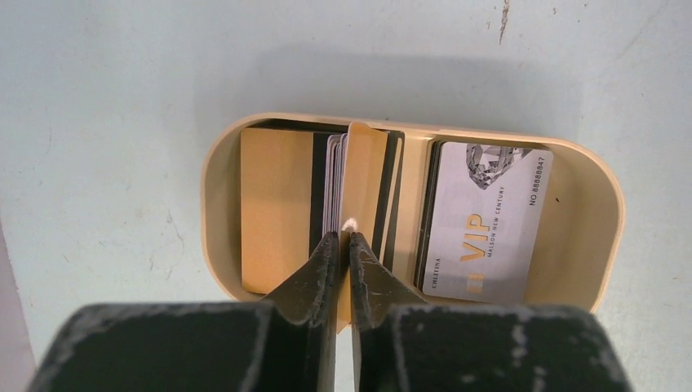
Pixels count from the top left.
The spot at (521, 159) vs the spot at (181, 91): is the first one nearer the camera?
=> yes
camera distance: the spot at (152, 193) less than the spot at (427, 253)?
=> no
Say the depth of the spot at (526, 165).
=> about 6.7 in
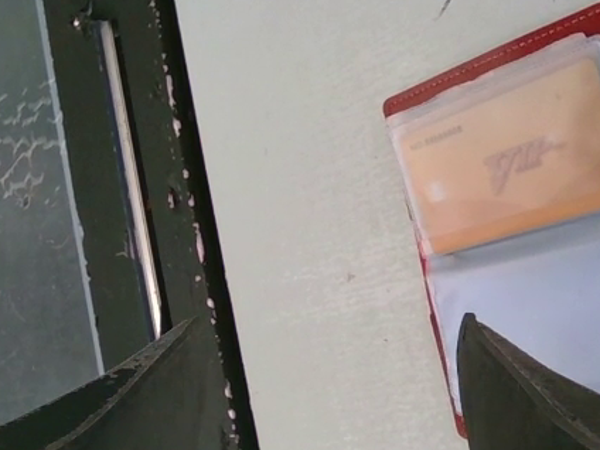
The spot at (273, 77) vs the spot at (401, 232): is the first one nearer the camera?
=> no
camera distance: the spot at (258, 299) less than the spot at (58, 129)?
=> yes
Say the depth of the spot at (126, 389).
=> about 3.8 in
